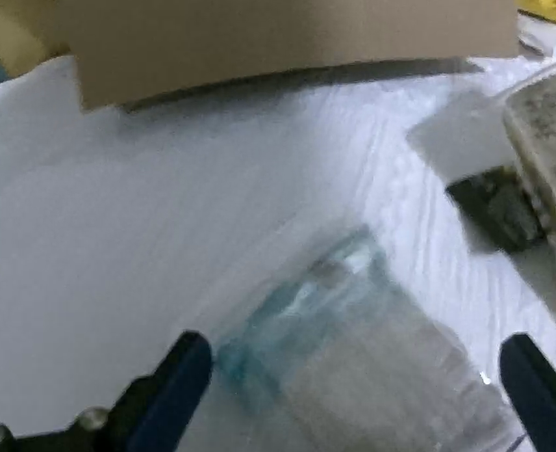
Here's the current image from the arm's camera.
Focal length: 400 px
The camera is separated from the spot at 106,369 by 14.4 centimeters.
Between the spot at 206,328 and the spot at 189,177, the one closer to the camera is the spot at 206,328.
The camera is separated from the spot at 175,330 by 15.3 centimeters.
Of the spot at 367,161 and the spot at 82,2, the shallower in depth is the spot at 82,2.
